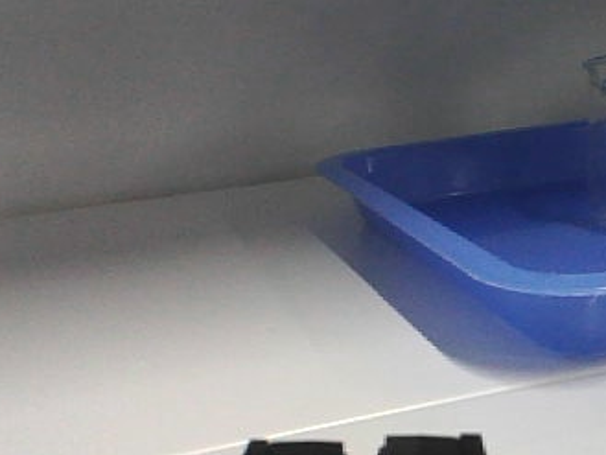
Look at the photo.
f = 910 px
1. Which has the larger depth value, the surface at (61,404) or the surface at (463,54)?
the surface at (463,54)
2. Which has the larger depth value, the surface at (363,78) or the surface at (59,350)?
the surface at (363,78)
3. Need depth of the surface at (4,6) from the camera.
around 548 millimeters
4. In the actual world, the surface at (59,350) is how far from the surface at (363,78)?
around 332 millimeters
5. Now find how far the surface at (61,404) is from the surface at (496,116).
around 425 millimeters
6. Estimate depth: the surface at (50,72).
around 562 millimeters
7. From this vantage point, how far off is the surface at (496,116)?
around 633 millimeters
